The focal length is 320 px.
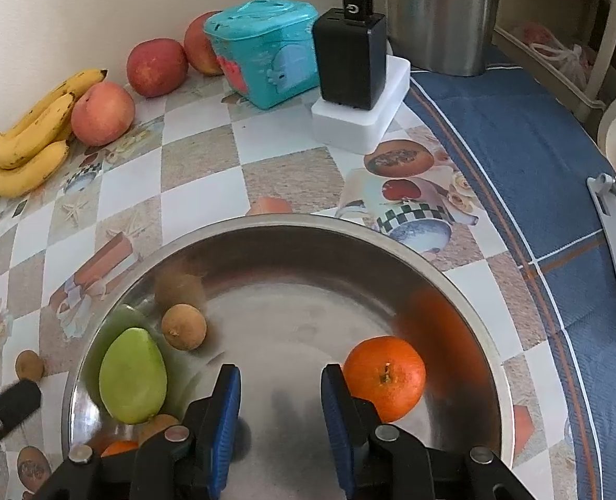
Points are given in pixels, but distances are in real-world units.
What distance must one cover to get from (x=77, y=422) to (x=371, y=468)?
16.6 cm

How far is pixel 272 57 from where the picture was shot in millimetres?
225

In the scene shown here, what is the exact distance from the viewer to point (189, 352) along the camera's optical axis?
0.559ft

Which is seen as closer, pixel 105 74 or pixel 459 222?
pixel 459 222

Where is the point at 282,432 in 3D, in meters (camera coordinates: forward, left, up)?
(0.146, 0.012, -0.094)

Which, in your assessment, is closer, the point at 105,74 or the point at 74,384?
the point at 74,384

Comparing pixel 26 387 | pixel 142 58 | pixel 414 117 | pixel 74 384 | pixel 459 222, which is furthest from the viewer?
pixel 142 58

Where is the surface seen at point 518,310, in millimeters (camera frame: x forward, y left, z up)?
(161, -129, -32)

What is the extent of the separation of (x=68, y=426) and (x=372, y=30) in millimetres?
291

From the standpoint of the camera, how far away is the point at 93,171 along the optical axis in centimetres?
26.6

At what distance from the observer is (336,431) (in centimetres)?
8.6

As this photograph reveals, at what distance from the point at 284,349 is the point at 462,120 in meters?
0.24

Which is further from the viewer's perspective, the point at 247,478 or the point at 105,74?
the point at 105,74

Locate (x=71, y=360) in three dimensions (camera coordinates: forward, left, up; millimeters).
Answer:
(175, 172, -75)

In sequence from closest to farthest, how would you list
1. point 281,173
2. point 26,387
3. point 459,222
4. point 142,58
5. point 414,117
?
1. point 26,387
2. point 459,222
3. point 281,173
4. point 414,117
5. point 142,58

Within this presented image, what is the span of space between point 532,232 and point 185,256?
0.23 m

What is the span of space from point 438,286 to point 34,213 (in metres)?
0.38

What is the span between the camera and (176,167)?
0.805ft

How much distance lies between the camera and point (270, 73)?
0.772 feet

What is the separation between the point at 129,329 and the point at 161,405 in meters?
0.05

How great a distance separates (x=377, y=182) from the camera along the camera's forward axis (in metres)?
0.22

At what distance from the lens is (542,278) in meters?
0.17

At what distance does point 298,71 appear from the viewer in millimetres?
250
